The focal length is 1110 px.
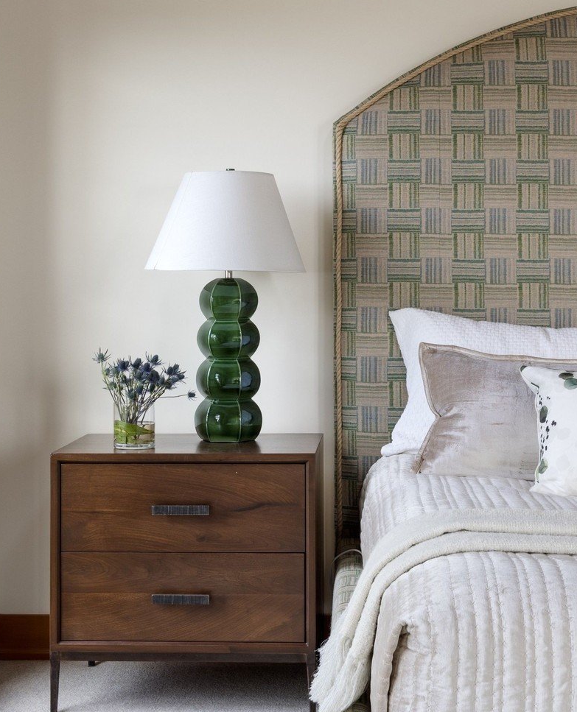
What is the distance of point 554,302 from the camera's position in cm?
327

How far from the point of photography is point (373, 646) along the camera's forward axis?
1.79 m

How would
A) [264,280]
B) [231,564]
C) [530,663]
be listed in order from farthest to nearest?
1. [264,280]
2. [231,564]
3. [530,663]

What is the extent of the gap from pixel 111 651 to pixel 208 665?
0.53 meters

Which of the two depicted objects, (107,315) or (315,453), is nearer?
(315,453)

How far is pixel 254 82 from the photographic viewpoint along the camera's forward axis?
3369mm

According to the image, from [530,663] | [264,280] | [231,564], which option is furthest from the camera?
[264,280]

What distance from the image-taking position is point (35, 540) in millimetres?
3417

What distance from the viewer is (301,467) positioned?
2868 millimetres

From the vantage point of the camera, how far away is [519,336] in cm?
312

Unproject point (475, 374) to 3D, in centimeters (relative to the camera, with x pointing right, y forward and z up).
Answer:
(49, 289, -5)

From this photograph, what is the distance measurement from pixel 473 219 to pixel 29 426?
1485 millimetres

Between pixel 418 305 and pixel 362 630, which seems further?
pixel 418 305

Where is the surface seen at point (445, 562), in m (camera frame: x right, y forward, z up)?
(0.26, 1.83, -0.35)

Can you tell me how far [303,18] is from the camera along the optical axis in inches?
132

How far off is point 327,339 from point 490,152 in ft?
2.42

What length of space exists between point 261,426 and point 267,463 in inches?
17.3

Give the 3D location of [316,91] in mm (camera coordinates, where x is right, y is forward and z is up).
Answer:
(86, 3363, 794)

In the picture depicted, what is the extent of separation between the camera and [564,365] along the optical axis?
2881 mm

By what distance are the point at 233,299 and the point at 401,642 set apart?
1556 mm

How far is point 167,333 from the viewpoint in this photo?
3.40 metres

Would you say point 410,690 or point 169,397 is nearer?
point 410,690

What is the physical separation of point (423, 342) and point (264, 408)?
567 mm
